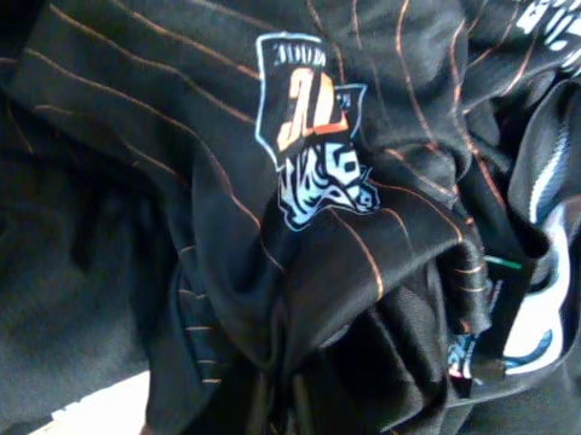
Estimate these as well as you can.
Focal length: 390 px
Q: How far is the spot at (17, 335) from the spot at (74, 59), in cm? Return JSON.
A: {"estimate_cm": 6.9}
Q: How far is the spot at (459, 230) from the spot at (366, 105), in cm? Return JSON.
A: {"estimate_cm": 4.1}
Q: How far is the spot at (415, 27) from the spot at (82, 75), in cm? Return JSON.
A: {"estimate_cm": 8.7}
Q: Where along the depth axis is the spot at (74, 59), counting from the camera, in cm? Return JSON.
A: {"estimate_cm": 9.1}
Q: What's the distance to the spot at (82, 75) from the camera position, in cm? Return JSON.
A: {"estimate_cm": 9.2}
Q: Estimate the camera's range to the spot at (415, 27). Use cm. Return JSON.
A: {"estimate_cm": 10.8}
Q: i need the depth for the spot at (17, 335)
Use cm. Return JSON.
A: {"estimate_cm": 9.5}
